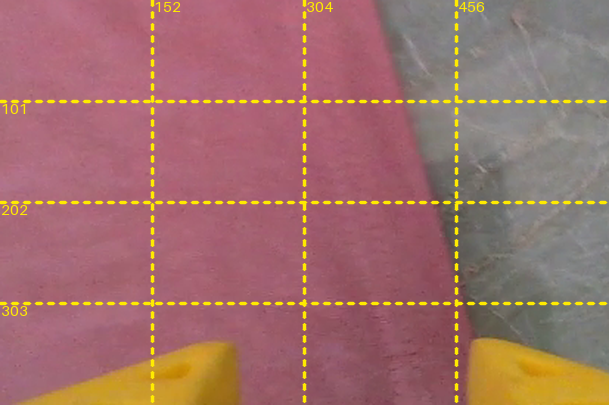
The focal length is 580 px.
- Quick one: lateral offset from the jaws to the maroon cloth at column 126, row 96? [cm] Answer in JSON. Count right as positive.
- {"right_cm": -5.9}
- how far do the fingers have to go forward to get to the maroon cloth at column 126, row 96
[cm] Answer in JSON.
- {"value_cm": 7.3}
